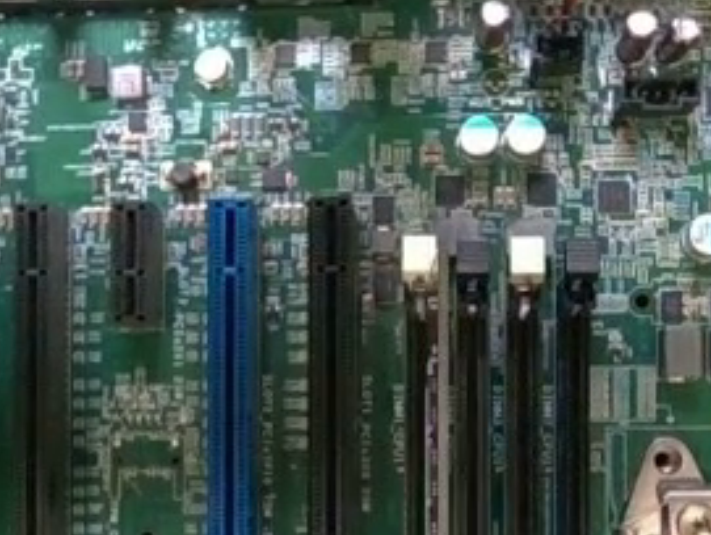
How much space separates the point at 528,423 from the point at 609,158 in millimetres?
57

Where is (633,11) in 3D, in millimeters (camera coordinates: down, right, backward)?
(-52, 57, -219)

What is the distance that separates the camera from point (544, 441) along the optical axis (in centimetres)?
20.7

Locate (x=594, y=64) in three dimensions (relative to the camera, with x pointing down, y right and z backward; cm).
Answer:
(-4.2, 4.9, -21.9)

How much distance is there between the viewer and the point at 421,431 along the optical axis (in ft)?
0.686

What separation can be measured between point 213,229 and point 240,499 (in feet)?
0.180

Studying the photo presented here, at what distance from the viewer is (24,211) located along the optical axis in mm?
215

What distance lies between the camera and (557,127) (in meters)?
0.218

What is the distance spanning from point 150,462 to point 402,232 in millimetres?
72

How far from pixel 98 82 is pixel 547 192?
9.8cm

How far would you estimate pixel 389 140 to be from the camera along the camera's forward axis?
0.725ft

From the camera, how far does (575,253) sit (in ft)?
0.644

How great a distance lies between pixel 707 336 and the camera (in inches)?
8.19

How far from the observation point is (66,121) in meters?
0.227

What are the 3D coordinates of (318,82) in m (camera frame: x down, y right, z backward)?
(-0.038, -0.008, -0.224)

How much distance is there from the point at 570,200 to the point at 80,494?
12.0cm

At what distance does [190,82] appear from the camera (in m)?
0.226
